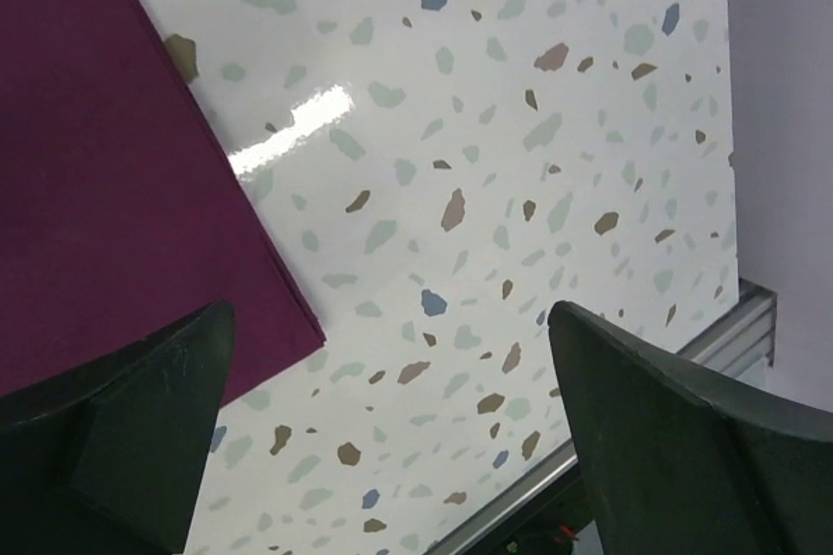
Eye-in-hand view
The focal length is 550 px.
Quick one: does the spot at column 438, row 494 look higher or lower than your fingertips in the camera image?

The spot at column 438, row 494 is lower in the camera image.

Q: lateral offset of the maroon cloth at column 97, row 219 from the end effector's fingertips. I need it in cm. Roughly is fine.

Roughly 11 centimeters left for the maroon cloth at column 97, row 219.

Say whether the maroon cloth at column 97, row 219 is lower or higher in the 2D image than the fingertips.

The maroon cloth at column 97, row 219 is higher in the 2D image.

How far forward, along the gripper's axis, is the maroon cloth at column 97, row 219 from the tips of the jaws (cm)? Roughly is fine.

About 6 centimeters along the axis.

